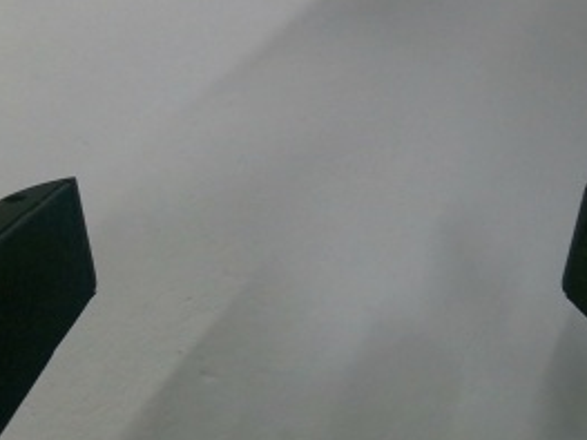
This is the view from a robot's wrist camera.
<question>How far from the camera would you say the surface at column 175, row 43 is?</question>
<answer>Approximately 20.0 centimetres</answer>
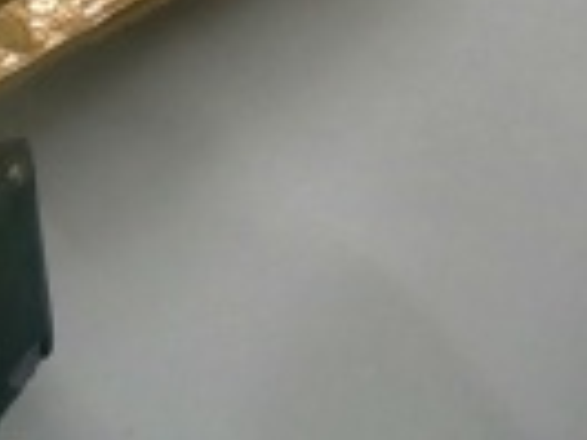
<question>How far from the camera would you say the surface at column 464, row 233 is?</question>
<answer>Approximately 13.4 centimetres</answer>
